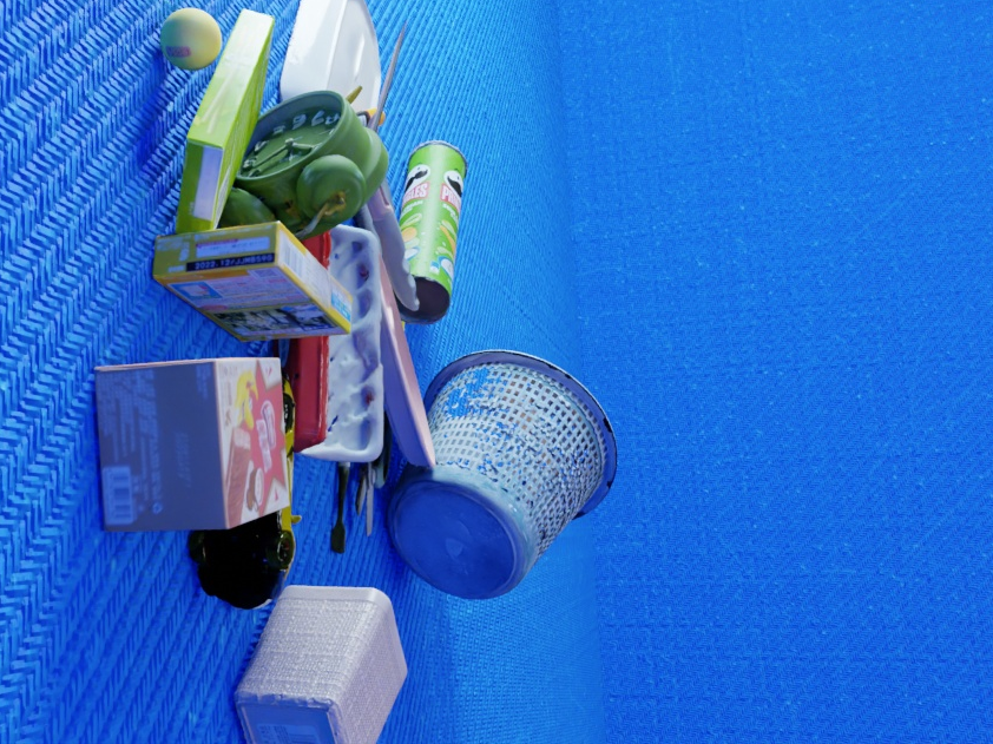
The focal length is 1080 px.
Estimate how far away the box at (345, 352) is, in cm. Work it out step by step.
Endpoints: (371, 231), (336, 461)
Physical size ≈ 18.3 cm
Apparent size = √((371 − 336)² + (461 − 231)²) = 233 px
Distance = focal length × physical size / apparent size = 1080 × 18.3 / 233 = 84.8 cm
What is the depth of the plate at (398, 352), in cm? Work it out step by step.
Endpoints: (380, 266), (431, 469)
Physical size ≈ 19.6 cm
Apparent size = √((431 − 380)² + (469 − 266)²) = 209 px
Distance = focal length × physical size / apparent size = 1080 × 19.6 / 209 = 101.3 cm
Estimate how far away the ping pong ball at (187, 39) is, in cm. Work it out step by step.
Endpoints: (190, 7), (190, 71)
Physical size ≈ 4.2 cm
Apparent size = 71 − 7 = 64 px
Distance = focal length × physical size / apparent size = 1080 × 4.2 / 64 = 70.9 cm
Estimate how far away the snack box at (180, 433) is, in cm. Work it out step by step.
Endpoints: (97, 444), (285, 444)
Physical size ≈ 10.9 cm
Apparent size = 285 − 97 = 188 px
Distance = focal length × physical size / apparent size = 1080 × 10.9 / 188 = 62.6 cm
